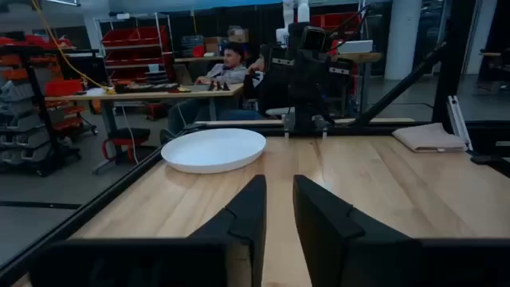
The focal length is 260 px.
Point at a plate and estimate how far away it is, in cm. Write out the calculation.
Position in the image: (213, 151)
Opposite edges: (163, 156), (264, 146)
Size in pixels = √((264 − 163)² + (156 − 146)²) = 101 px
Real size ≈ 24.8 cm
Distance = focal length × real size / size in pixels = 260 × 24.8 / 101 = 63.8 cm
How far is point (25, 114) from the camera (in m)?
2.539
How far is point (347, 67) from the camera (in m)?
0.574
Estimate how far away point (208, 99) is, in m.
2.467
